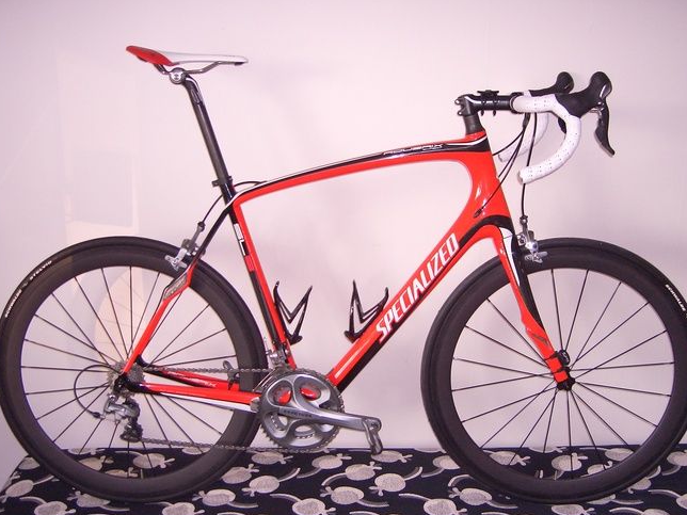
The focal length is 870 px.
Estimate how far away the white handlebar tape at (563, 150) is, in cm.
181.4
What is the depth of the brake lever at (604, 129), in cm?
173.6
